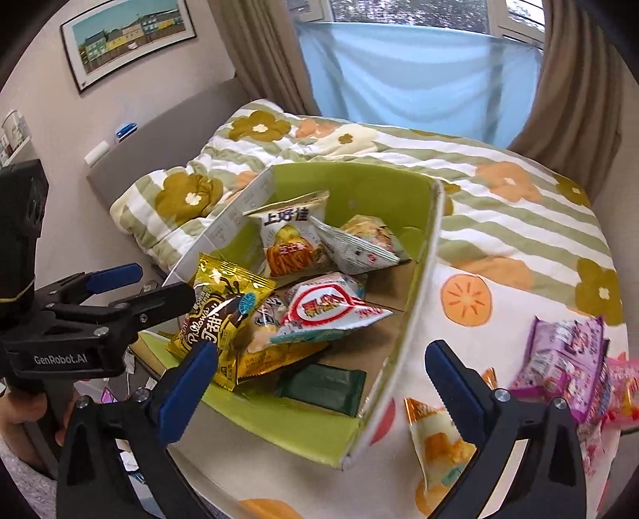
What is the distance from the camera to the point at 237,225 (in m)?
0.319

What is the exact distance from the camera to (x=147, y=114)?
2.580ft

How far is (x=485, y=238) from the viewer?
0.539m

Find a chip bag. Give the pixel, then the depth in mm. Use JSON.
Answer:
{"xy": [288, 236], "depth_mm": 299}

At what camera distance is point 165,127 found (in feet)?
2.848

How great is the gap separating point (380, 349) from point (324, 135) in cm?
103.3

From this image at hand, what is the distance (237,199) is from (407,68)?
1276 millimetres

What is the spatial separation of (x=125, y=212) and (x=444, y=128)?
5.251ft

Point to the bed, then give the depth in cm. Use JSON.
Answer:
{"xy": [519, 208], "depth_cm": 58.7}

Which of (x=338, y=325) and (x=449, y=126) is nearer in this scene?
(x=338, y=325)

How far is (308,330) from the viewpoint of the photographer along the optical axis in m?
0.221

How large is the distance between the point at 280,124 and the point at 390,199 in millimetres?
1026

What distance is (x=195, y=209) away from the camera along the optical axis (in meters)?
0.806

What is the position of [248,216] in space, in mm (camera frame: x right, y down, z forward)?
(-94, -72, 313)

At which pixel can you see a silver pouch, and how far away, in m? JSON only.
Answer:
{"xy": [356, 244], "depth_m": 0.265}

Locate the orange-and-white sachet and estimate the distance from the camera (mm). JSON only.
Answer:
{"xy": [435, 435], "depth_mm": 166}

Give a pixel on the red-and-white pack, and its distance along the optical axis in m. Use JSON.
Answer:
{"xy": [324, 308], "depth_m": 0.227}

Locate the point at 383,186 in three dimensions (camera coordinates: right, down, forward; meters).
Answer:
(0.084, -0.108, 0.297)

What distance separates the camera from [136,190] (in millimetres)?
716

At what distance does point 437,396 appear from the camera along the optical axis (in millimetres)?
225

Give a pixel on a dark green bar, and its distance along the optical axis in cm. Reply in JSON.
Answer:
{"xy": [324, 387], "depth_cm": 24.6}

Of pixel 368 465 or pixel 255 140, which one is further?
pixel 255 140

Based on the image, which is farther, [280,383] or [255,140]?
[255,140]
